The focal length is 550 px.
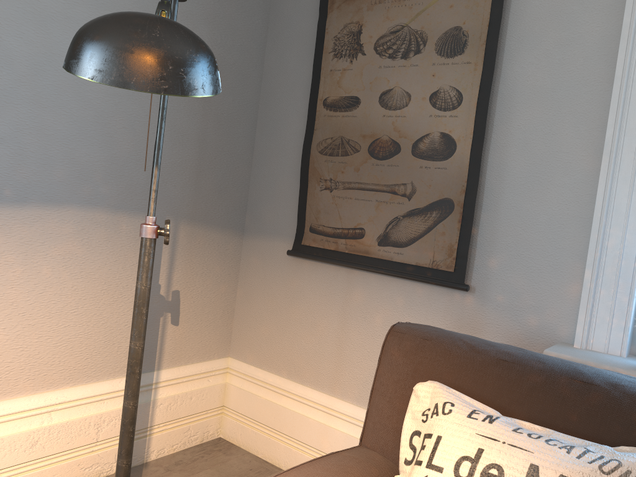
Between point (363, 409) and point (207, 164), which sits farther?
point (207, 164)

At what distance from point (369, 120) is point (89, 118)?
3.24 feet

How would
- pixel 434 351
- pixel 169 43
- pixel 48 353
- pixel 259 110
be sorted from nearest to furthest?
pixel 169 43
pixel 434 351
pixel 48 353
pixel 259 110

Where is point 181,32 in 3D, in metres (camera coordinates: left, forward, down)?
(0.13, 0.52, -0.19)

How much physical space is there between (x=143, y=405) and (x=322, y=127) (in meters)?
1.29

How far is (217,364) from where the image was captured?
246cm

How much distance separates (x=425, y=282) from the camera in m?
1.90

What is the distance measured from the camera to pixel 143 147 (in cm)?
204

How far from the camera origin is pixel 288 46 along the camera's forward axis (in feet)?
7.81

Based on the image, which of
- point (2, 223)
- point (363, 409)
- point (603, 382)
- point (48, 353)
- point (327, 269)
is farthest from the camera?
point (327, 269)

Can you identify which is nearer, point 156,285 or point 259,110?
point 156,285

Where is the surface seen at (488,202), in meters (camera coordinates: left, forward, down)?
(-0.56, 1.82, -0.11)

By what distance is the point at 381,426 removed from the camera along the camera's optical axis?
51.7 inches

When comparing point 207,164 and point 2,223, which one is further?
point 207,164

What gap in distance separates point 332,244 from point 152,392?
92 centimetres

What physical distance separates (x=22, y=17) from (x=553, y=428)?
1.79 meters

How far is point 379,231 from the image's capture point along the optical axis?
2036 mm

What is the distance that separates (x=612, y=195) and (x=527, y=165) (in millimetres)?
269

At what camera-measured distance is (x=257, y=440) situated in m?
2.35

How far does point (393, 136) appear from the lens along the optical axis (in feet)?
6.57

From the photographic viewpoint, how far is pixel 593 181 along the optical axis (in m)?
1.63

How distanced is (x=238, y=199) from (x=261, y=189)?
0.37 feet

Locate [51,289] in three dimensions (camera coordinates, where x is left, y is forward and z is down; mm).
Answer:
(886, 1830, 182)
